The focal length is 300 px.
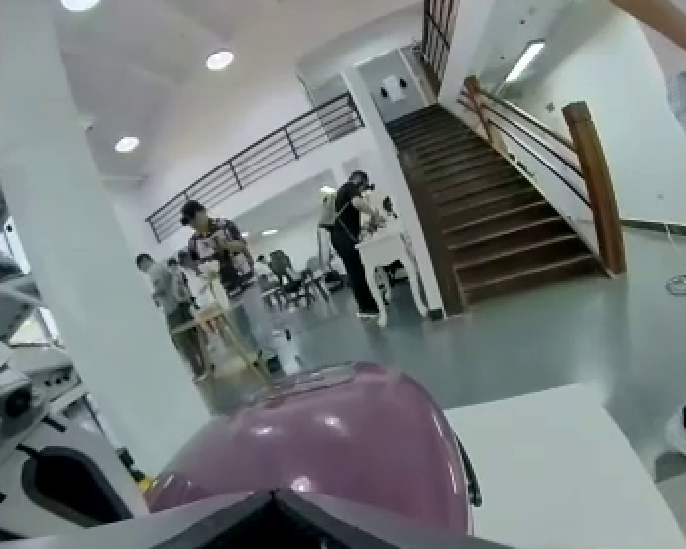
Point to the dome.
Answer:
[310, 446]

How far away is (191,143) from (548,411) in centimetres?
803.5

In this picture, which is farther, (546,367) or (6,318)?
(546,367)

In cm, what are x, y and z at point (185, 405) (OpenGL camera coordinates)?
(-50.6, -41.5, -81.5)

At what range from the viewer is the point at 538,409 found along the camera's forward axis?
45.1 cm

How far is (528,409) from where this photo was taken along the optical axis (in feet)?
1.507

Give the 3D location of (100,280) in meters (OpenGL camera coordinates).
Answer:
(-0.695, 0.017, -0.701)

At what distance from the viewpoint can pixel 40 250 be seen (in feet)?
1.993

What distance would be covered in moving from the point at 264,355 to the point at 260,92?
6.277 m

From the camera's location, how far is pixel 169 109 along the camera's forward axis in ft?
20.856

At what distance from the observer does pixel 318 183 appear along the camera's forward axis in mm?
6476

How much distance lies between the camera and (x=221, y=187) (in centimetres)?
669.1

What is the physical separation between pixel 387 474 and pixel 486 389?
1500mm

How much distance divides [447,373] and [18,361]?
6.473ft

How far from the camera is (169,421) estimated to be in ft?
2.450

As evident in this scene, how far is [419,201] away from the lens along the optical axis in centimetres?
229.5

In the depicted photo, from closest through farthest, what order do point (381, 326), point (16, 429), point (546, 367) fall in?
point (16, 429)
point (546, 367)
point (381, 326)

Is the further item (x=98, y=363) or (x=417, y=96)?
(x=417, y=96)
